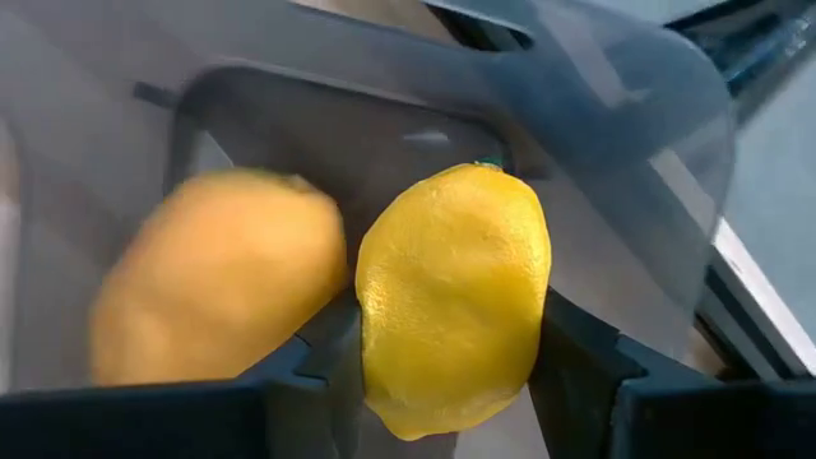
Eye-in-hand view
In centimeters, what is the displacement from the camera's optical center to the lemon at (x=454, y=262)? Use the axes x right, y down, z forward.
Answer:
(0.8, 0.6, 8.5)
